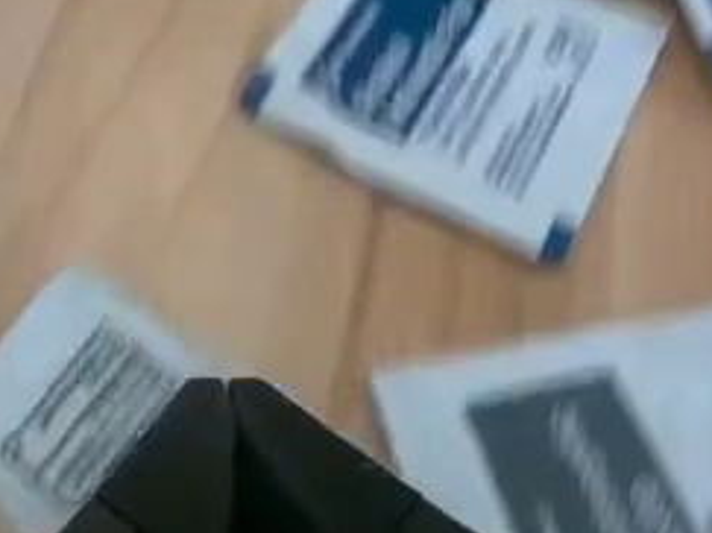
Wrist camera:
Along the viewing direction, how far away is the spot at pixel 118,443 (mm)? Looks like 115mm.
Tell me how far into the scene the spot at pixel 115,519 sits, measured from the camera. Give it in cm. 6.9cm or so.
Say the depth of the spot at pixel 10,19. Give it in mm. Around 143mm.
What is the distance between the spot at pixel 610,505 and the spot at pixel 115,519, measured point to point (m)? Roughly 0.071m.
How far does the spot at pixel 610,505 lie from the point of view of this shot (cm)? I'd estimate 12.1cm.
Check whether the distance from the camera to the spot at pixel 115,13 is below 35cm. yes
